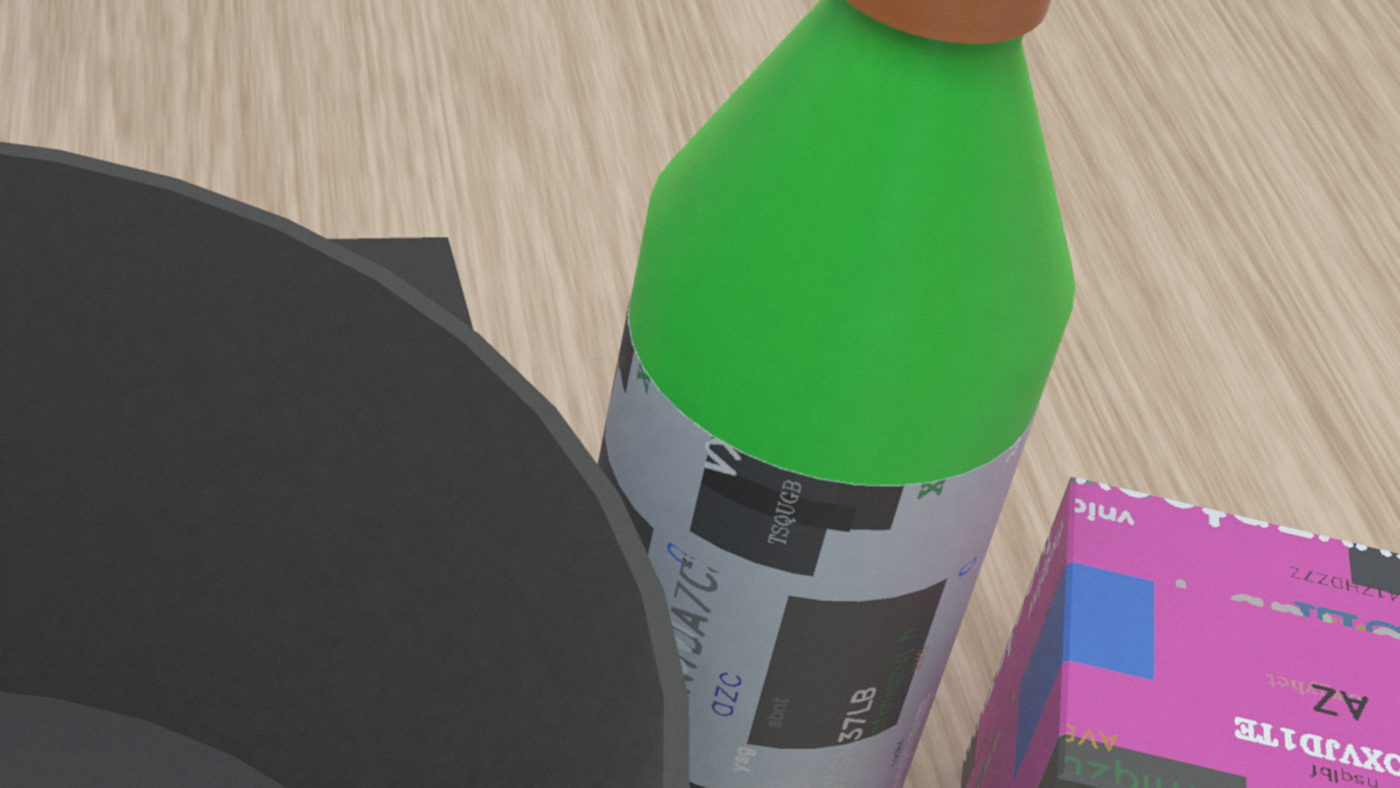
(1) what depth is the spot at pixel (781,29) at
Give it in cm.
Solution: Its depth is about 60.8 centimeters.
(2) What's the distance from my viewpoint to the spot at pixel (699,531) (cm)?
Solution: 32.0 centimeters.
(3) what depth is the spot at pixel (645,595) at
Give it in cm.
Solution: I'd say 27.6 centimeters.
